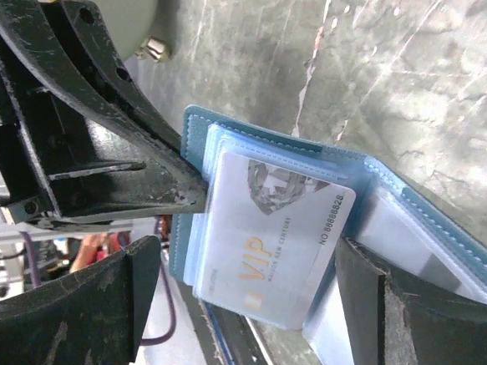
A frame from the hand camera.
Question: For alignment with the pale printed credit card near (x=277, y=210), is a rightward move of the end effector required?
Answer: Yes

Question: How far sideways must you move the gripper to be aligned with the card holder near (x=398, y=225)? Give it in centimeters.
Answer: 5.5 right

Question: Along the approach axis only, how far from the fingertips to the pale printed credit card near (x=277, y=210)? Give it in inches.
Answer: 0.4

